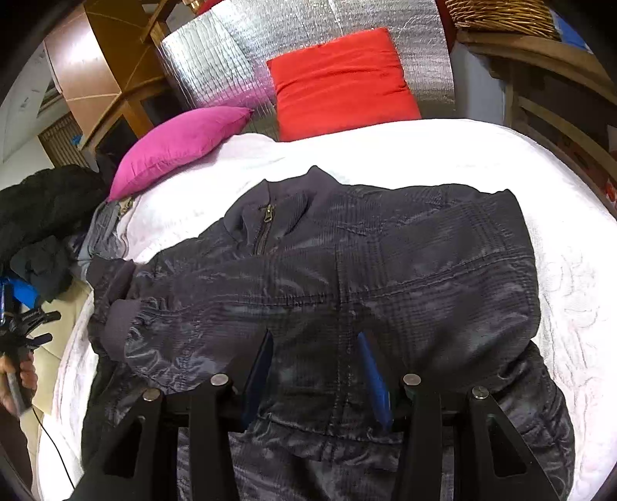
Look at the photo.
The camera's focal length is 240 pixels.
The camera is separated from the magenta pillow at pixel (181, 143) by 15.8 inches.
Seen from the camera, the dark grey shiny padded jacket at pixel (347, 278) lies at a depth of 7.8 inches.
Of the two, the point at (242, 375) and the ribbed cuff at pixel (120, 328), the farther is the ribbed cuff at pixel (120, 328).
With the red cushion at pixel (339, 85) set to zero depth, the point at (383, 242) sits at -11.4 inches.
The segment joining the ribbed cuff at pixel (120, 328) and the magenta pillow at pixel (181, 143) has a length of 15.7 inches.
